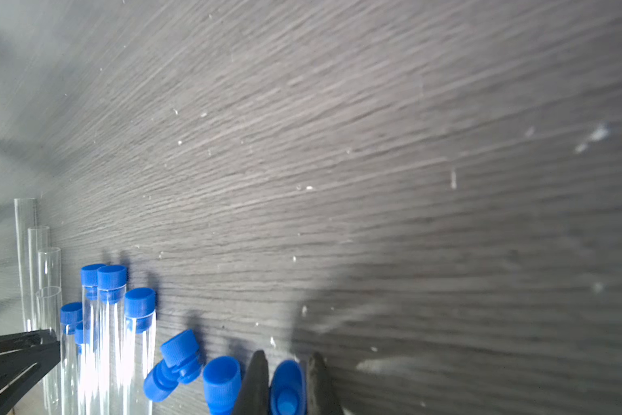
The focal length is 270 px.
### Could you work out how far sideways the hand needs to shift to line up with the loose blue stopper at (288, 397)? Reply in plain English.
For the fingers to line up with the loose blue stopper at (288, 397), the hand should shift 0.003 m to the left.

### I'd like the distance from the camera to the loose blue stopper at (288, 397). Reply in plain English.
The loose blue stopper at (288, 397) is at a depth of 0.079 m.

